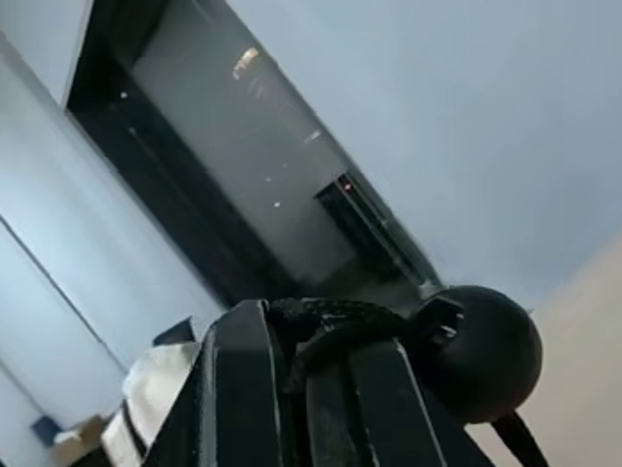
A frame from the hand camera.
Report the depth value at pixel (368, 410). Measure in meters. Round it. It's roughly 0.07 meters from the lens.
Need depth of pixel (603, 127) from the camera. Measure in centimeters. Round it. 99 centimeters or so.
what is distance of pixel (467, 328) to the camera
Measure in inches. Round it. About 3 inches.
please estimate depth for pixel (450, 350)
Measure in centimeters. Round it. I'd say 9 centimeters.
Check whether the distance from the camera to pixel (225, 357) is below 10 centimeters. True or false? True
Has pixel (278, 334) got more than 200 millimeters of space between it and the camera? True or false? False
